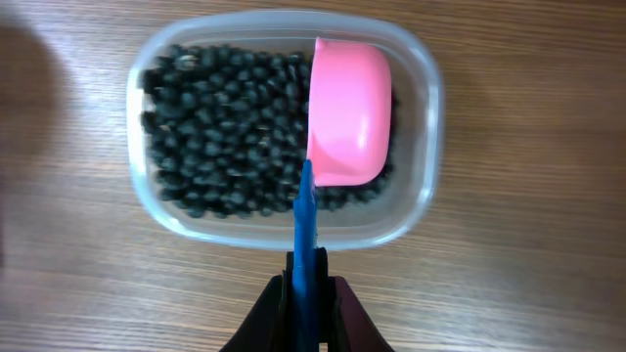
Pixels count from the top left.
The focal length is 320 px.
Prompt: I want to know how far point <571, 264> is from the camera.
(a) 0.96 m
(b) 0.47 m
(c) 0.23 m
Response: c

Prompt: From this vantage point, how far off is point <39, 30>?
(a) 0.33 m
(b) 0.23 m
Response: b

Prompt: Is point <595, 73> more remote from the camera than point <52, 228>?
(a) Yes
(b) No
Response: b

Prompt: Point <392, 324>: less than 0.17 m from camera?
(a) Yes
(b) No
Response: b

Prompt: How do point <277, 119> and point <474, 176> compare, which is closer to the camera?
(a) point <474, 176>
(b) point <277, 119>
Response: b

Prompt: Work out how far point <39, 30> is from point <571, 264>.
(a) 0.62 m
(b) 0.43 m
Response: b

